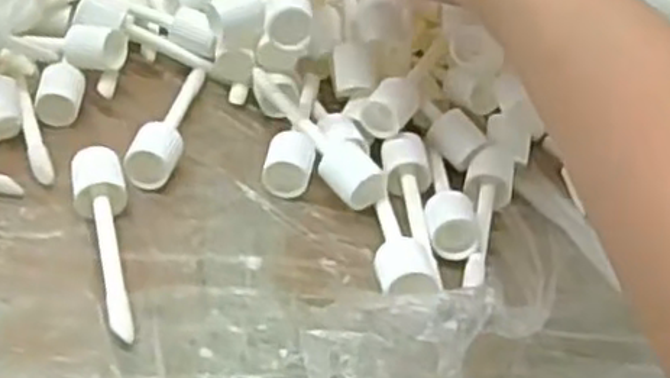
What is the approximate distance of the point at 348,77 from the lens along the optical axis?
399 millimetres

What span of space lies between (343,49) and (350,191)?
82 mm

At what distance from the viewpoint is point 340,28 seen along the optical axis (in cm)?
40.5

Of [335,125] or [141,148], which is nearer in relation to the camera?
[141,148]

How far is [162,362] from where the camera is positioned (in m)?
0.28

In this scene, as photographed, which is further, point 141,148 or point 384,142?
point 384,142

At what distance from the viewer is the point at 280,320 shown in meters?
0.30

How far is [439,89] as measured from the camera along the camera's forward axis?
414 millimetres

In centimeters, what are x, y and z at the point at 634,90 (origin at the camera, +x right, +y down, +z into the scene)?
(7.8, -2.6, 24.7)

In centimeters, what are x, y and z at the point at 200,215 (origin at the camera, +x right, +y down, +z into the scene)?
(-5.0, 1.0, 34.2)

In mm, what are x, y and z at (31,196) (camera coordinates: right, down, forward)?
(-113, 3, 340)

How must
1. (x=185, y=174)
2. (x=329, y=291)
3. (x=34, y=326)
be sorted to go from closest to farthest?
(x=34, y=326) < (x=329, y=291) < (x=185, y=174)

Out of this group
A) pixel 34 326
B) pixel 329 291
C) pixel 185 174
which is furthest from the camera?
pixel 185 174

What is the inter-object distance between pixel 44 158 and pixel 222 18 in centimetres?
9.3

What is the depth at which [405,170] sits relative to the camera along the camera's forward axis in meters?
0.37

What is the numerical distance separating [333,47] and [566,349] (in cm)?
16.4

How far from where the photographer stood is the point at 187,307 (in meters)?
0.30

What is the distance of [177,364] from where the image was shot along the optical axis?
28.2 cm

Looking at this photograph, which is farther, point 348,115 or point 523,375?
point 348,115

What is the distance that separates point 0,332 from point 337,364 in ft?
0.35

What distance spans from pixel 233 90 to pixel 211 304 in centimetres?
12.8

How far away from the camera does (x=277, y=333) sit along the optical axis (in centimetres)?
29.8

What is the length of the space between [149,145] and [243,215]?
0.04m
